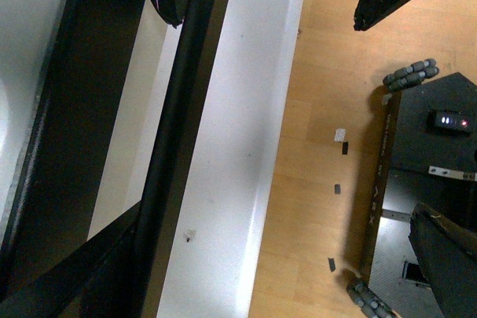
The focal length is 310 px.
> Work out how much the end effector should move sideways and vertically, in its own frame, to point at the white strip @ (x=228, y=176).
2.7 centimetres left and 8.2 centimetres down
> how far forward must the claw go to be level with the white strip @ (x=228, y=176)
11.9 centimetres
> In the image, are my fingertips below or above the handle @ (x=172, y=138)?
below
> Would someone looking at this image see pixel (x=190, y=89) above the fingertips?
yes
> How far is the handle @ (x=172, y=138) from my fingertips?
4.2 centimetres
